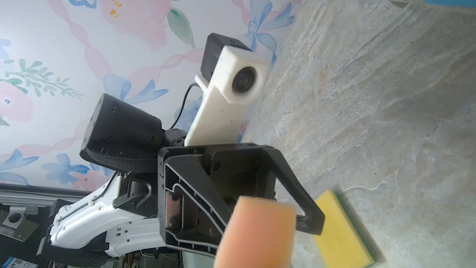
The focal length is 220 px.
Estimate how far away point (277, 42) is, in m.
0.629
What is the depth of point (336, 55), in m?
0.417
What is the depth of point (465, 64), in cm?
25.2
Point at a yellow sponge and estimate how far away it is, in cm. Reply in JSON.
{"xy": [347, 257], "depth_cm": 31.8}
